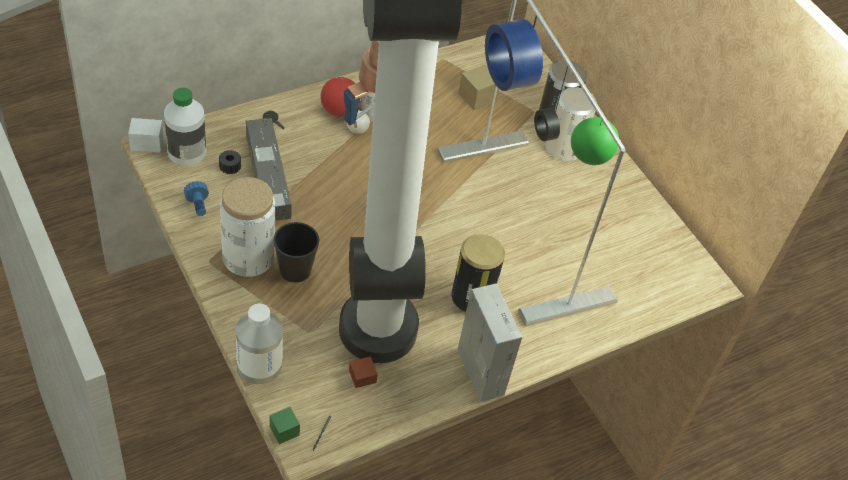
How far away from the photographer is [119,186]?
2.391 m

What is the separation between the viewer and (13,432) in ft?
7.610

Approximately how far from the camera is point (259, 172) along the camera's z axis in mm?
1868

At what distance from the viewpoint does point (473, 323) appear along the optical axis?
1.643 m

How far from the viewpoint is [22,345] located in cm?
244.7

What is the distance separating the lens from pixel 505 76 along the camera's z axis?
1.764 metres

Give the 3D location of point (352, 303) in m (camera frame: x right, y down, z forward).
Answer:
(-0.107, 0.095, 1.729)

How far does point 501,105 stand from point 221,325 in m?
0.678

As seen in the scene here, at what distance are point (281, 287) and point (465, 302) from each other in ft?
0.931

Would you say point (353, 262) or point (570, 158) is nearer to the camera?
point (353, 262)

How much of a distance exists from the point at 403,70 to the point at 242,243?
48.4cm

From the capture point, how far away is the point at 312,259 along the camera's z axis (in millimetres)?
1750

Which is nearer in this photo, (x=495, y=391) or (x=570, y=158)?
(x=495, y=391)

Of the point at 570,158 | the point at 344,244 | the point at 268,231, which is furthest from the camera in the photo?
the point at 570,158

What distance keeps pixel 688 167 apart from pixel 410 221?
0.603 m

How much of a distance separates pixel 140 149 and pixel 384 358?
1.867 ft

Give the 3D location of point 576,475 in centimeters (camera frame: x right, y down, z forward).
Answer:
(31.6, 48.8, 239.4)

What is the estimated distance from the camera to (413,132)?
4.644ft

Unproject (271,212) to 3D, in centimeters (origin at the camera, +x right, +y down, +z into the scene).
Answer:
(-22.4, -4.0, 169.6)

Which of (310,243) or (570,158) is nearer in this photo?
(310,243)

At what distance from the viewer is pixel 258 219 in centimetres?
168.2

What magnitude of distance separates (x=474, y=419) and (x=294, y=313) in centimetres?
81.2

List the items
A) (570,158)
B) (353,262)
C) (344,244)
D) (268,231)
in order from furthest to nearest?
1. (570,158)
2. (344,244)
3. (268,231)
4. (353,262)
